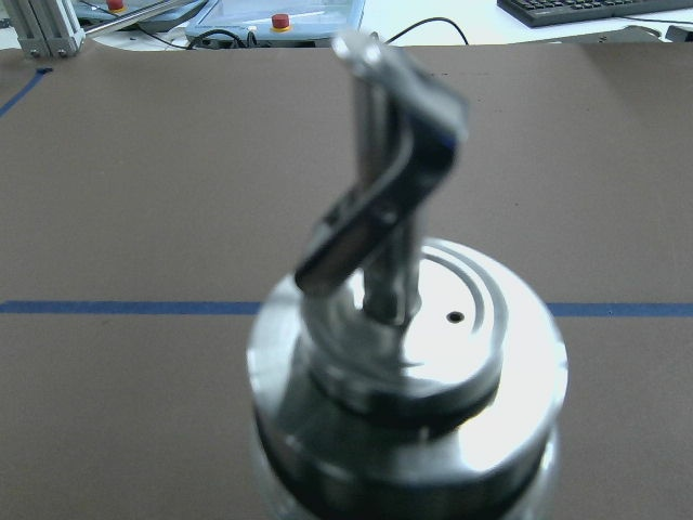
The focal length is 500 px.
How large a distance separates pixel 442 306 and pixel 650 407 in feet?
0.74

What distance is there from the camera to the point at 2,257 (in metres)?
0.34

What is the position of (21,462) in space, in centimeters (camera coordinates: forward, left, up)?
(23.8, 15.6, -9.7)

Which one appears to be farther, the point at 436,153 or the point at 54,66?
the point at 54,66

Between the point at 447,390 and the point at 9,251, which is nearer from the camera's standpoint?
the point at 447,390

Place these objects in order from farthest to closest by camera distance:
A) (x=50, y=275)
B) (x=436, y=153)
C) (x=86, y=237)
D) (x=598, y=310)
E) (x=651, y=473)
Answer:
(x=86, y=237)
(x=50, y=275)
(x=598, y=310)
(x=651, y=473)
(x=436, y=153)

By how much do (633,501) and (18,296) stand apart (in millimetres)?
357

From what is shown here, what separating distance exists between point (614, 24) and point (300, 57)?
627 millimetres

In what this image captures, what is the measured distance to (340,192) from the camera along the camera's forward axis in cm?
38.7

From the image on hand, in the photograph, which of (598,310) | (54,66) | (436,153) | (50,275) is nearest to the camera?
(436,153)

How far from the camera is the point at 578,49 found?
1.880 feet

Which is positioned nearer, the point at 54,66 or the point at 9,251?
the point at 9,251

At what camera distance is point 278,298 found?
8.8 cm

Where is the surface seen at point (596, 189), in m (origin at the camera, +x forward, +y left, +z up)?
(0.381, -0.189, 0.053)

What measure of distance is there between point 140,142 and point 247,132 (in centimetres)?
9.6

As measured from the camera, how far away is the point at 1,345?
0.947 ft

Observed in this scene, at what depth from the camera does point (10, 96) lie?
52.3cm

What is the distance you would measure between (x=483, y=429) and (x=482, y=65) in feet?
1.78

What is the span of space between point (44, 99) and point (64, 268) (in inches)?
11.03

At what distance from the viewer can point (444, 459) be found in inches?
2.84

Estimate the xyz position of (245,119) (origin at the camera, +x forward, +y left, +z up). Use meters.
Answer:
(0.474, 0.097, 0.131)

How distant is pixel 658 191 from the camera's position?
1.239 ft

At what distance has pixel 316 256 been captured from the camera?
0.240 feet
